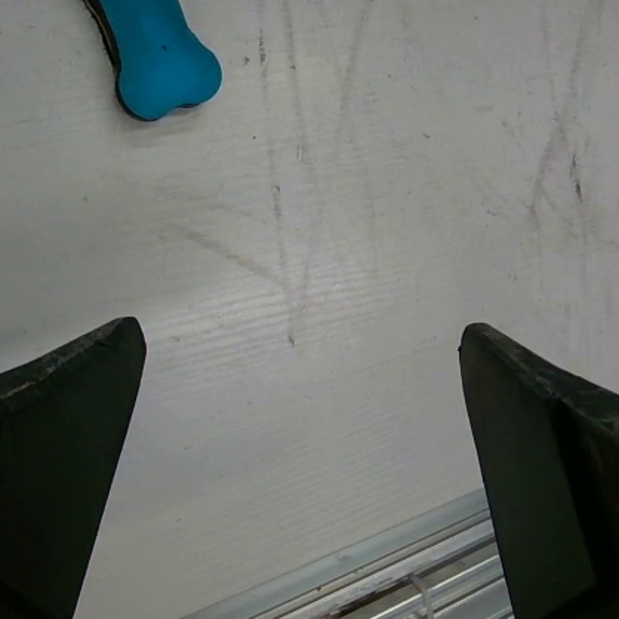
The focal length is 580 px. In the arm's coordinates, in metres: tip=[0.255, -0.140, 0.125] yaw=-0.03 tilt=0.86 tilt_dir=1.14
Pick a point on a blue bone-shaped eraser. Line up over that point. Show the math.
Blue bone-shaped eraser: pixel (139, 12)
Spot straight below the gripper: (200, 280)
Offset right in the picture: about -0.026 m
Offset up in the picture: about 0.101 m
Picture right, in the arm's axes = (cos(yaw), sin(yaw)) = (cos(-0.03), sin(-0.03)) = (1.000, -0.030)
Picture up, in the arm's axes = (-sin(yaw), cos(yaw)) = (0.030, 1.000)
Move = offset right * picture right + offset up * picture up = -0.026 * (1.000, -0.030) + 0.101 * (0.030, 1.000) = (-0.023, 0.102) m
New position = tip + move = (0.255, -0.140) + (-0.023, 0.102) = (0.232, -0.038) m
Length of the move = sqrt((-0.023)^2 + 0.102^2) = 0.105 m
Lined up before the move (within 0.02 m)? 0.105 >= 0.02, so no
